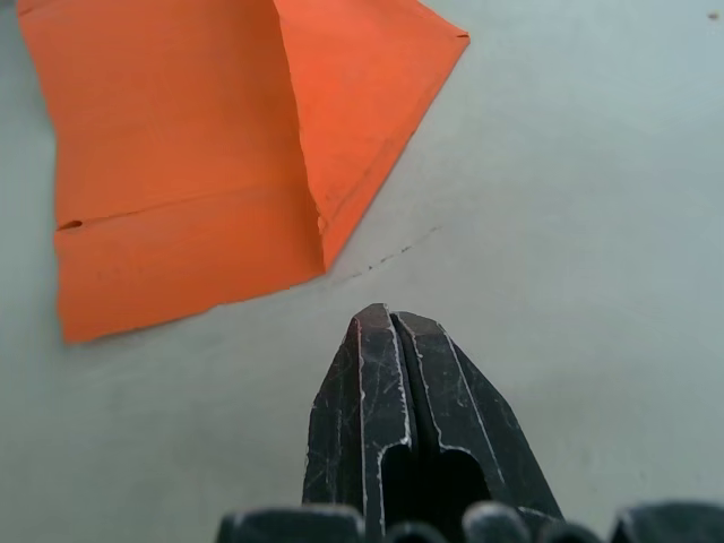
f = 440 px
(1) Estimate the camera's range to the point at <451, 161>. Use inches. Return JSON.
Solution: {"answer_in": 5.5}
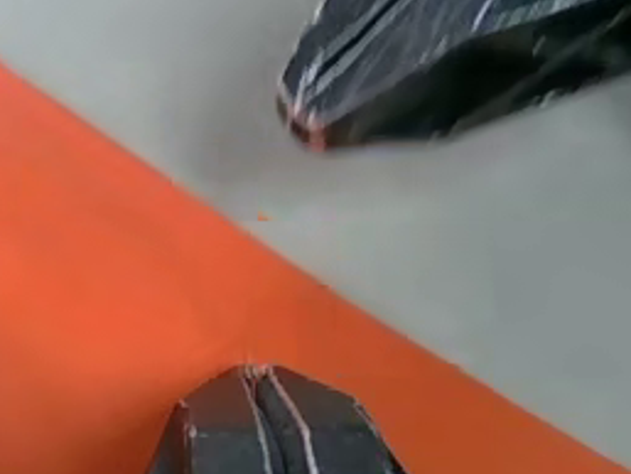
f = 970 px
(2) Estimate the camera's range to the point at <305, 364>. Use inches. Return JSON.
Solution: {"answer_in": 4.1}
